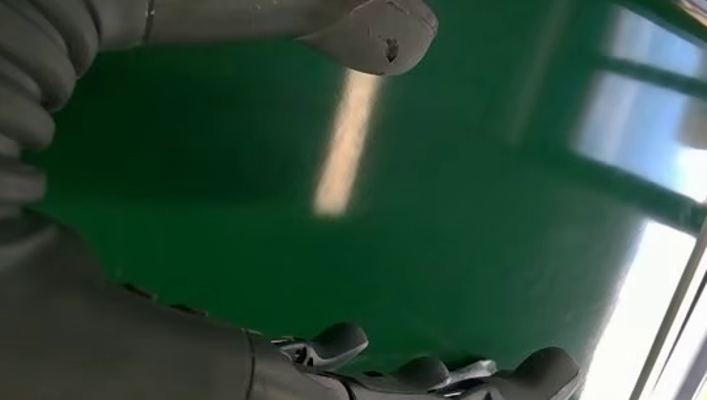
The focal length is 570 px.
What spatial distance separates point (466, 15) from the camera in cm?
32.8

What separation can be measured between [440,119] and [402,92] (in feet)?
0.118

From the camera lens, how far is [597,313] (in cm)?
55.5

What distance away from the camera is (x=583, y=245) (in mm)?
493

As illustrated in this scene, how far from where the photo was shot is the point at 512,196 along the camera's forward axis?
0.412 meters

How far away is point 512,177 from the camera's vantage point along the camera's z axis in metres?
0.404

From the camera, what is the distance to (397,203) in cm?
35.4

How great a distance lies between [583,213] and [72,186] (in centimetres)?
38.8

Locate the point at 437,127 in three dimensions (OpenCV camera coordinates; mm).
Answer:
(54, -45, 348)

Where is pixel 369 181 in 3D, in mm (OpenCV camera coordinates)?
(11, -11, 336)

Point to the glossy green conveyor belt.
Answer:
(423, 216)

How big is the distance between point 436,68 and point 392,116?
0.130 feet

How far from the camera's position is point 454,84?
34.3 cm

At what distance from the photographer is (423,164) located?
354 millimetres

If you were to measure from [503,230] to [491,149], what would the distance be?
0.242 feet
